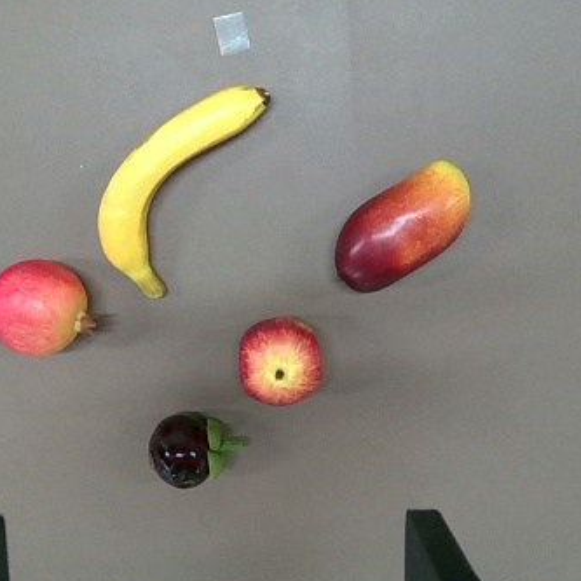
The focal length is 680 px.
If a vertical crop line were drawn between the banana and the apple, which side, left or right, should you keep to retain the apple? Format: JSON
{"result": "right"}
Should the gripper head right in the camera's view if it wants to get sideways closer to the banana? Format: JSON
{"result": "no"}
